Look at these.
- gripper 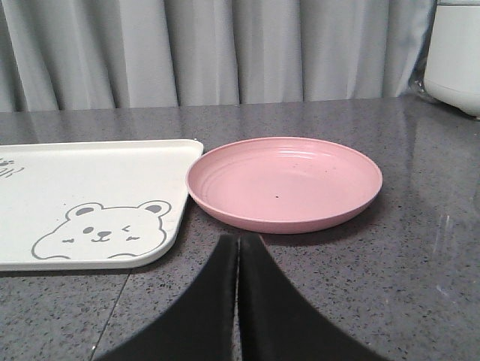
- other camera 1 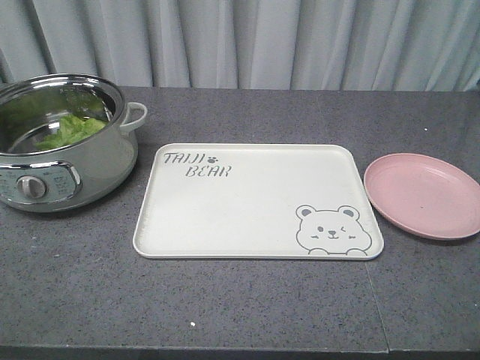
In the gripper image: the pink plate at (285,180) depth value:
41.0 cm
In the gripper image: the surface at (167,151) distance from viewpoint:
51.3 cm
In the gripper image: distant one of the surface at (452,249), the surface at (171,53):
the surface at (171,53)
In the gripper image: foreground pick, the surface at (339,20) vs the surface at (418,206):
the surface at (418,206)
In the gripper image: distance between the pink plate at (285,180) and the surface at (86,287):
22.3 cm
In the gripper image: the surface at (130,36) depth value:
70.9 cm
